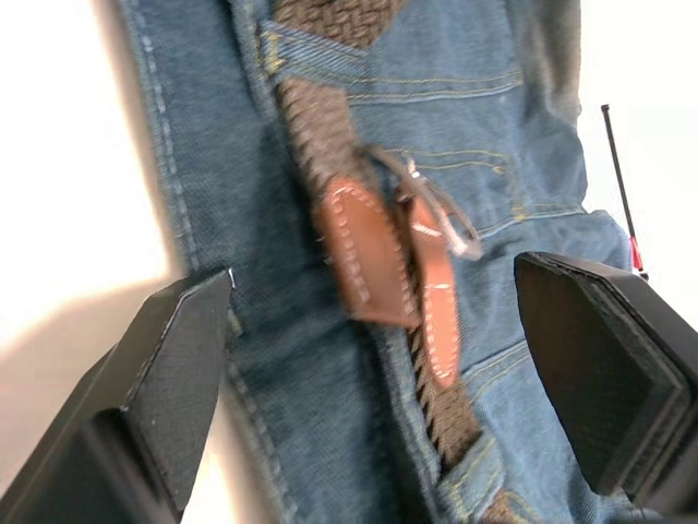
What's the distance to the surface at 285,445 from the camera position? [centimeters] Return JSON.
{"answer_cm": 9.9}
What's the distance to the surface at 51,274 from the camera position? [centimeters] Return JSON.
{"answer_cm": 7.8}
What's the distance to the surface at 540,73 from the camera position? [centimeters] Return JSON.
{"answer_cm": 29.5}
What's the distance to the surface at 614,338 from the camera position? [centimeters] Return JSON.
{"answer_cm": 6.5}
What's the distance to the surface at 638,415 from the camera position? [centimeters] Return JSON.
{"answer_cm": 6.1}
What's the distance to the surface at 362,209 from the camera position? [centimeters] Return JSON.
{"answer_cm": 10.9}
